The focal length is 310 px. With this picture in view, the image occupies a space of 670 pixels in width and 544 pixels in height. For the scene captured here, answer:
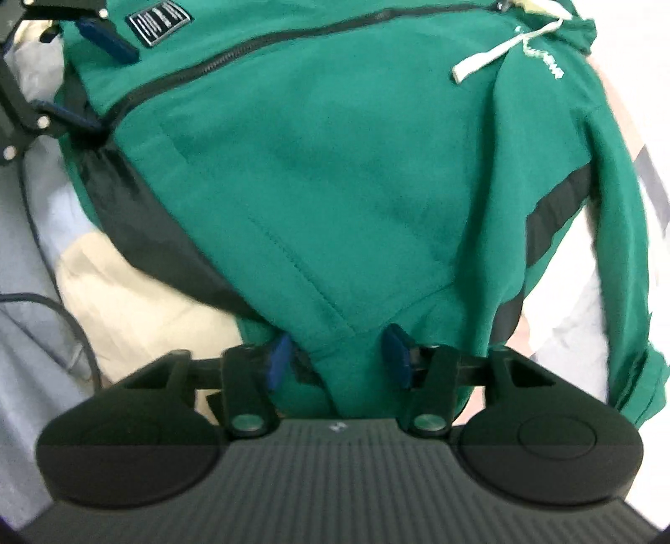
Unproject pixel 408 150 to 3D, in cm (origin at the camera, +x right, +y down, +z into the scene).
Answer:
(4.0, -6.6, 17.4)

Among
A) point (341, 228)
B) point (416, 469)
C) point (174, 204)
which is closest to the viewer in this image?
point (416, 469)

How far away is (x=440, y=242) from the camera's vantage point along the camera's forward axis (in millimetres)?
176

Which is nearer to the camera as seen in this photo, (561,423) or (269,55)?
(561,423)

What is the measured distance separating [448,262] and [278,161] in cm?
11.3

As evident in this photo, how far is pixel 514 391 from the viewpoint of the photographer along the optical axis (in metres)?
0.06

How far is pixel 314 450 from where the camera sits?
51mm

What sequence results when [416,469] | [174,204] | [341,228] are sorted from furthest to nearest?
[341,228], [174,204], [416,469]

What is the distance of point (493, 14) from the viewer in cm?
23.2

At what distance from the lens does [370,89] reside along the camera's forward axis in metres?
0.16

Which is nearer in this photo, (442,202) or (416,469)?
(416,469)

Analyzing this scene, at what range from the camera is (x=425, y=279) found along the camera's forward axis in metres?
0.17

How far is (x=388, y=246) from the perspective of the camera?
0.17 meters

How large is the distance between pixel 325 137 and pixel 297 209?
45 millimetres

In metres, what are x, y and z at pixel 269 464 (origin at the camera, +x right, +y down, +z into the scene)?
(-0.013, 0.037, 0.047)

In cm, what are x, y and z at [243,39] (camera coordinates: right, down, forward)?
(-5.6, -12.9, 14.1)

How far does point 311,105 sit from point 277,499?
0.18 m

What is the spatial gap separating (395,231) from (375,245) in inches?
0.58

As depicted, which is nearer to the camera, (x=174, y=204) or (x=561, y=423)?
(x=561, y=423)

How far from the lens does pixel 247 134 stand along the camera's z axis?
0.16m

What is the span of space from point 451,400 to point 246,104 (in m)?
0.17

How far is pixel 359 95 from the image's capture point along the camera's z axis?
0.16m
